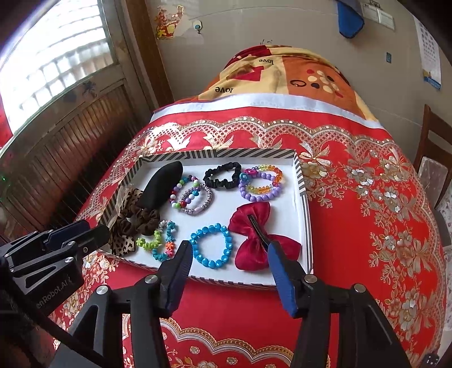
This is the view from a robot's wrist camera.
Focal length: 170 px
the black scrunchie @ column 211, row 183 measured width	6.4 cm
the red bow @ column 251, row 254 to the black scrunchie @ column 211, row 183 dist	14.4 cm
